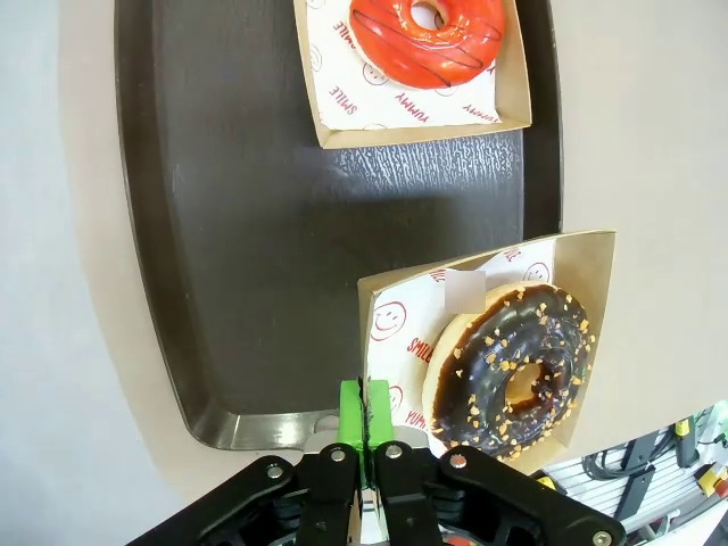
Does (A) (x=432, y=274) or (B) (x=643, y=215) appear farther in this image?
(B) (x=643, y=215)

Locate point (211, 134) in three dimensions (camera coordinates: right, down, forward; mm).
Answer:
(-100, -95, 248)

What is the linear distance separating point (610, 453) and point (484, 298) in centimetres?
63.8

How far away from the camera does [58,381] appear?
11.80 inches

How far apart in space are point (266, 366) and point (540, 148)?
0.838ft

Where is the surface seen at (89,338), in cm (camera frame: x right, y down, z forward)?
(-22.9, 5.0, 28.9)

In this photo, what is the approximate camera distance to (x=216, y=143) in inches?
9.84

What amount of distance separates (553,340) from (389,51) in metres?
0.174

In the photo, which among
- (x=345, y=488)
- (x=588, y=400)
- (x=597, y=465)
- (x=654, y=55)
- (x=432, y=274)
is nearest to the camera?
(x=345, y=488)

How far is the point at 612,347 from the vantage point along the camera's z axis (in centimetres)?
32.9

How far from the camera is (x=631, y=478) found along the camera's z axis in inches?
24.37

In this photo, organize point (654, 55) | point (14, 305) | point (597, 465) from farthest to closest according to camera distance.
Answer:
point (597, 465) > point (14, 305) > point (654, 55)

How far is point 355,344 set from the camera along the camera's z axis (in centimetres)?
30.3

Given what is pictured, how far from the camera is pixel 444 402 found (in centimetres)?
15.1

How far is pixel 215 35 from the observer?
22.6cm

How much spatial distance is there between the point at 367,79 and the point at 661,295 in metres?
0.321

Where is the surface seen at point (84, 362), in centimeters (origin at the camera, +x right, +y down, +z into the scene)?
(-24.2, 7.3, 29.5)

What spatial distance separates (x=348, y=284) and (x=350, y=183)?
0.230 ft

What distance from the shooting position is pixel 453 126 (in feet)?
0.788

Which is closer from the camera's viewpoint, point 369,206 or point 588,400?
point 369,206

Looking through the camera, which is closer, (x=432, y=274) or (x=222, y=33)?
(x=432, y=274)

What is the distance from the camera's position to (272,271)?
281 mm

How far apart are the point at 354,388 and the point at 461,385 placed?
1.58 inches
